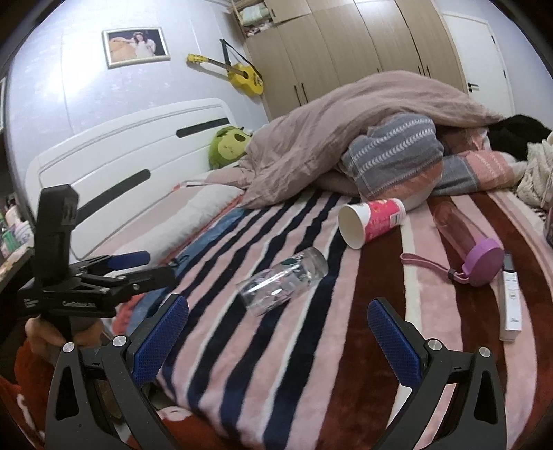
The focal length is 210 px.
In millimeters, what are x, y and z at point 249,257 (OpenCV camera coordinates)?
(-61, 50, 461)

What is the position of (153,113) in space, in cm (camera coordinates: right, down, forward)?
(-68.7, -67.1, 88.3)

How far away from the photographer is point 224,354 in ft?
0.881

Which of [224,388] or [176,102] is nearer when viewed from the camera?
[224,388]

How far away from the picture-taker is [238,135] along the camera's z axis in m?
1.305

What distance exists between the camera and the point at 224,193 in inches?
30.81

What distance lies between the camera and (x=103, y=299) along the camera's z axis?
123 millimetres

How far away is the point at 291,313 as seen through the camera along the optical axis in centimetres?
30.2

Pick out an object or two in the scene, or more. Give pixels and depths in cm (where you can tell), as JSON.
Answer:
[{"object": "purple lid", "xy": [484, 263]}, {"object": "white headboard", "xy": [121, 166], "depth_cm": 74.6}, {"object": "green plush toy", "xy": [227, 145], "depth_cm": 121.4}, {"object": "white box", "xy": [511, 305]}]

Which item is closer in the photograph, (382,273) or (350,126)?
(382,273)

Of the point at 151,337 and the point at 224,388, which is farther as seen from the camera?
the point at 224,388

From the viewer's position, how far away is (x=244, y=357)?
0.845 ft

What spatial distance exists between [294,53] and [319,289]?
2291 mm

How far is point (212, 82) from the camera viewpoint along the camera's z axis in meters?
1.389

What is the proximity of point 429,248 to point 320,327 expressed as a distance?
0.232 m

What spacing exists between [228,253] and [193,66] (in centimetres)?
164.2

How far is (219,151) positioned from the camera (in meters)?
1.184

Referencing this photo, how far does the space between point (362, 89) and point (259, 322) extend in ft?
2.314
